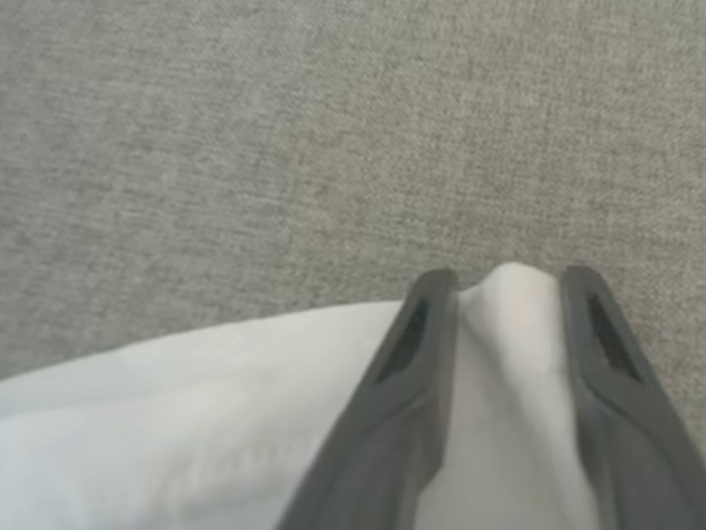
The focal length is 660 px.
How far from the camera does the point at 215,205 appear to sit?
10.5 centimetres

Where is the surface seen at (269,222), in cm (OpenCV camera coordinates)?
(-1.1, -0.6, 10.3)

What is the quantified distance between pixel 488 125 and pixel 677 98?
0.031m

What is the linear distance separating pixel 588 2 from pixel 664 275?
2.16 inches

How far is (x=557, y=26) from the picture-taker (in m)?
0.109

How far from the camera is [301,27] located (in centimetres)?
11.9

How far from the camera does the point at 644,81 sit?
0.100m

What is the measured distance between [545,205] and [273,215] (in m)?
0.040

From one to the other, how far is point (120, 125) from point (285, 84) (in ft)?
0.085

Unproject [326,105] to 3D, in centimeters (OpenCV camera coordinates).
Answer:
(-0.4, -2.6, 11.0)

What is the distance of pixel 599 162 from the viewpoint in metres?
0.095

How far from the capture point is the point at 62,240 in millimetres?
107

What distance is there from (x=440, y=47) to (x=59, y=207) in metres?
0.063

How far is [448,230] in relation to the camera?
0.314ft

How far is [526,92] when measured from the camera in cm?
10.3

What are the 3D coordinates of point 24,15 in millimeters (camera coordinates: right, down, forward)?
(-55, -43, 131)

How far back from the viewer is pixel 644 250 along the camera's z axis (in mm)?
87
